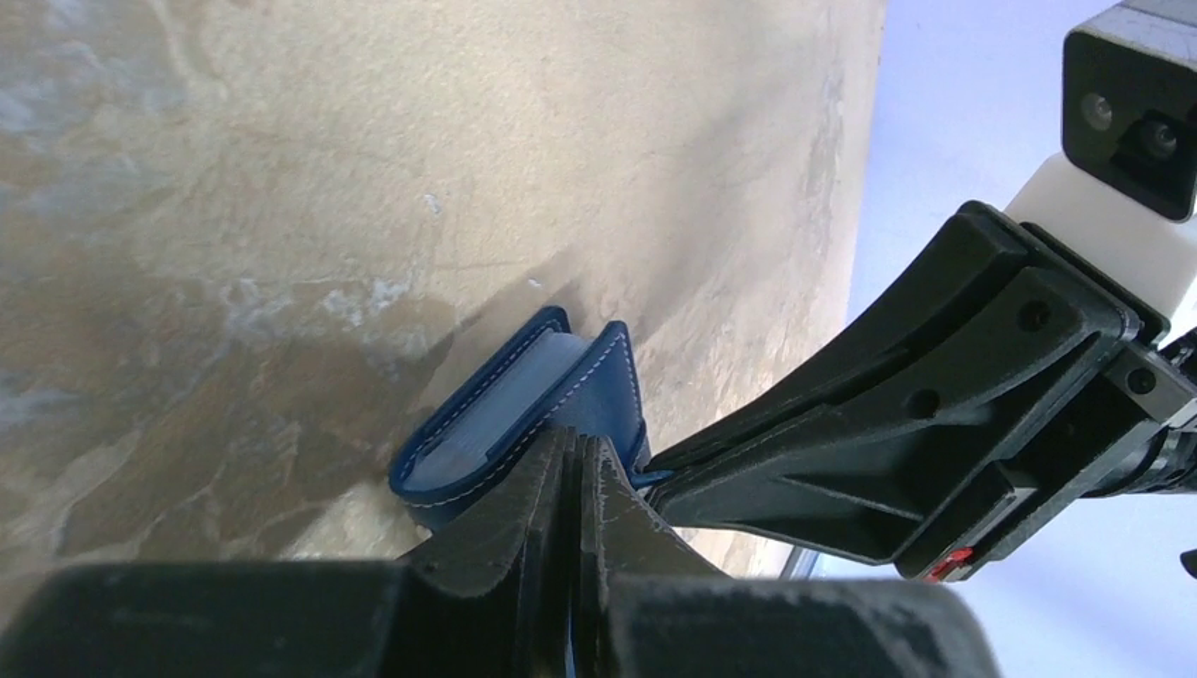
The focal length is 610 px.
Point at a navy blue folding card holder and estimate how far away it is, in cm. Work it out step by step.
Pixel: (555, 380)
Edges: (406, 442), (636, 376)
Apparent span = √((636 − 406)² + (442 − 376)²) = 239 px
Physical span ≈ 6.5 cm
Depth = focal length × physical span ÷ apparent span = 610 × 6.5 ÷ 239 = 16.6 cm
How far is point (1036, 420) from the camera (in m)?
0.158
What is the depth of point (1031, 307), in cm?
14.9
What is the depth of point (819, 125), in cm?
38.6
